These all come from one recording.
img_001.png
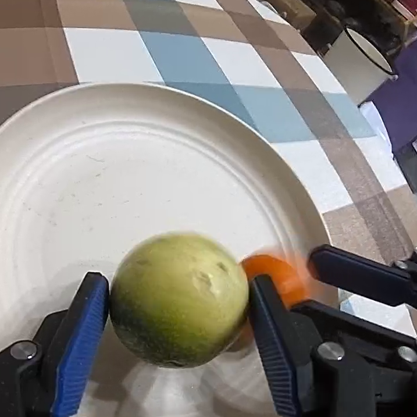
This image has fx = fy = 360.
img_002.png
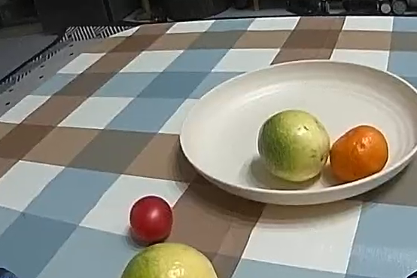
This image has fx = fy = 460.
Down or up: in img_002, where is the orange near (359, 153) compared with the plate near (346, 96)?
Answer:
down
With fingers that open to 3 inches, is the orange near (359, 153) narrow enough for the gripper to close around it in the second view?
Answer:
yes
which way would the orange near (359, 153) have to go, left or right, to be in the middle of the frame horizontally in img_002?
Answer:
left
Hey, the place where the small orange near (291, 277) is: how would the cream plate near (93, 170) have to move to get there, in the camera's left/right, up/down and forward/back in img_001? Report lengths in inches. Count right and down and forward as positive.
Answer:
[4.0, 2.1, -0.6]
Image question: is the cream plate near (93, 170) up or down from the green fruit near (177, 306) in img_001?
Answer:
up
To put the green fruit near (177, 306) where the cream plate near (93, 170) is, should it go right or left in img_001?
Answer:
left
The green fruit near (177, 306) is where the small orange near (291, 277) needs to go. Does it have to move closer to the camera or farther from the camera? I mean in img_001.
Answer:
closer
